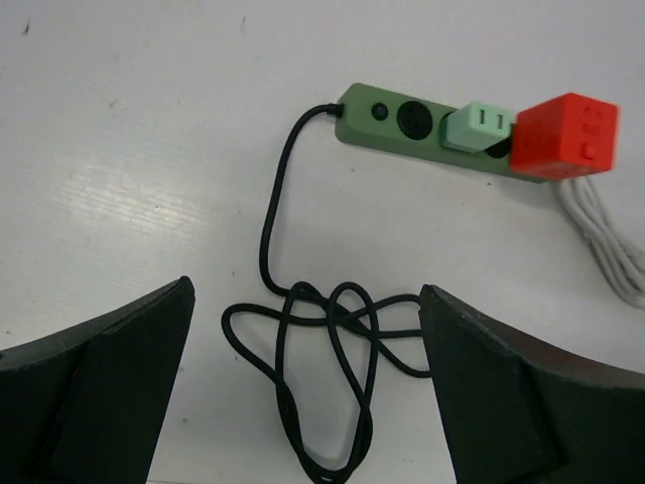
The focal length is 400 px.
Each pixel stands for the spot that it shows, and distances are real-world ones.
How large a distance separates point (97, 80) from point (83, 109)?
27 millimetres

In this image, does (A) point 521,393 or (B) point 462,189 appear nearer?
(A) point 521,393

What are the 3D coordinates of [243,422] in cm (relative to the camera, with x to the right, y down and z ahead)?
(-6.2, 14.3, 31.6)

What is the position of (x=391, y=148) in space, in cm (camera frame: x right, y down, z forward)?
(6.6, -9.0, 37.0)

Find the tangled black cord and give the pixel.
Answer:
[333,344]

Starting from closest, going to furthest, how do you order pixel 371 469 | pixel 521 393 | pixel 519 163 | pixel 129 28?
pixel 521 393 → pixel 129 28 → pixel 371 469 → pixel 519 163

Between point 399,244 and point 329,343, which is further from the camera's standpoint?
point 399,244

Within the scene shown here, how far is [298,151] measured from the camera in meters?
0.352

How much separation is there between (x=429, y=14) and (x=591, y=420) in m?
0.450

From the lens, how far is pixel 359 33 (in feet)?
1.257

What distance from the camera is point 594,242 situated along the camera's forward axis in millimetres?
436

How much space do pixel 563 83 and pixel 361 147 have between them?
0.284 m

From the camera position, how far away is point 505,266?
1.340 ft

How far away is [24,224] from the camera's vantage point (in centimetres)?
28.3

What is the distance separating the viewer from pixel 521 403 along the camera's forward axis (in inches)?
2.95

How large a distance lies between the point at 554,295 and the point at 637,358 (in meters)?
0.141

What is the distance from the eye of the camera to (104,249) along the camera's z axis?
297 millimetres

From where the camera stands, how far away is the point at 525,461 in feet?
0.245
